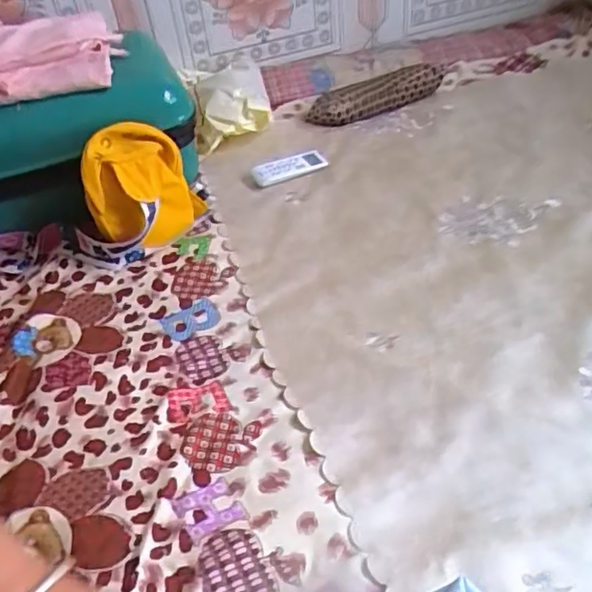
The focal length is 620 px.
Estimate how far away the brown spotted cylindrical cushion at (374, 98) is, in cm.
123.2
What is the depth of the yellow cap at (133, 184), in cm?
92.5
